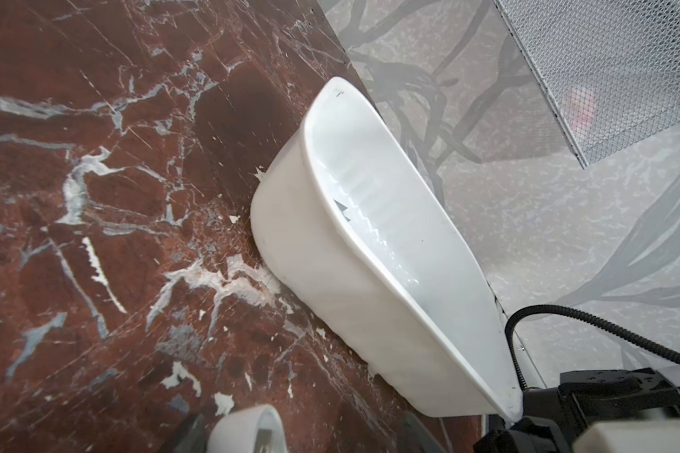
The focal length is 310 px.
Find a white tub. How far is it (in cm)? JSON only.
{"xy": [378, 263], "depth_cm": 14.8}
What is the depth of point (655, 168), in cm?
46.7
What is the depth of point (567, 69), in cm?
46.8
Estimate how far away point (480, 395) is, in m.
0.195
